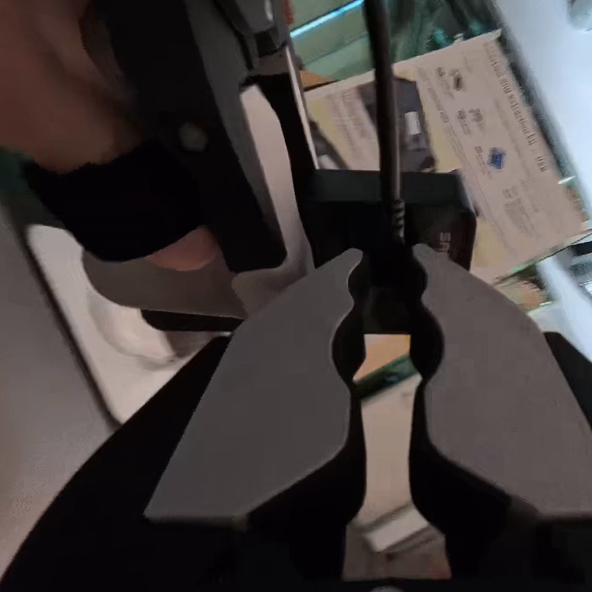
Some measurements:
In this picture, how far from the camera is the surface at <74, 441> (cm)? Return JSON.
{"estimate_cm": 44.8}
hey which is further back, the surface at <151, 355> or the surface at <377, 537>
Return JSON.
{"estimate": "surface at <377, 537>"}
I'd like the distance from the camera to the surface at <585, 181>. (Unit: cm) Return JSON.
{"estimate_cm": 254.2}
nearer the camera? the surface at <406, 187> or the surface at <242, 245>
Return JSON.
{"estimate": "surface at <242, 245>"}
